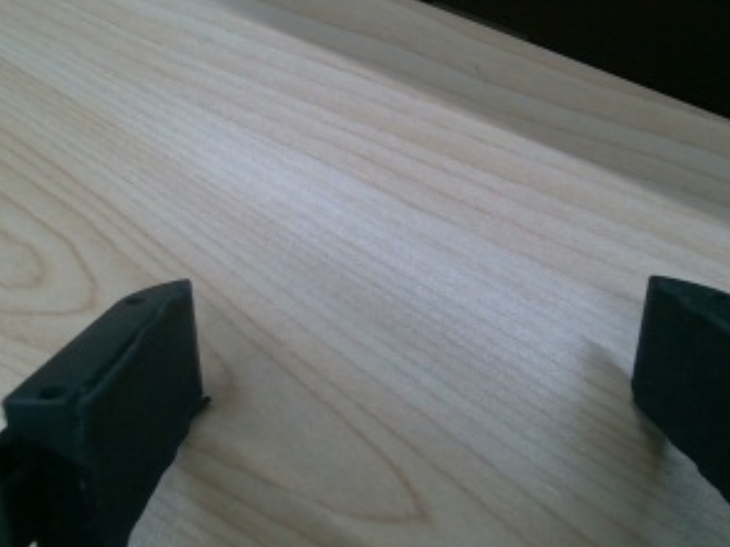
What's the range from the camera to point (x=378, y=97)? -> 13.7cm.
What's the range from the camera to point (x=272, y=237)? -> 11.8cm.
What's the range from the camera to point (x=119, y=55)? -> 14.6cm.
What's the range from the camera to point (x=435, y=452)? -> 9.6cm.
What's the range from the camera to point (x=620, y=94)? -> 13.7cm.
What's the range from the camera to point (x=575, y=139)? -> 13.0cm.
